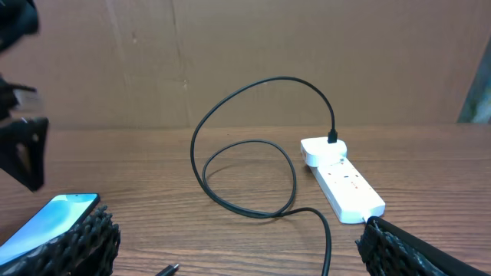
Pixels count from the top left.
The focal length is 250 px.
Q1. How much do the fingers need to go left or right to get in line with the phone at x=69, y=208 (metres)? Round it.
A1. left 0.26 m

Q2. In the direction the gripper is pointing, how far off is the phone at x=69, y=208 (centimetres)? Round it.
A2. 22 cm

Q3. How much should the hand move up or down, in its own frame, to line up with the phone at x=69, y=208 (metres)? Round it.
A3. down 0.18 m

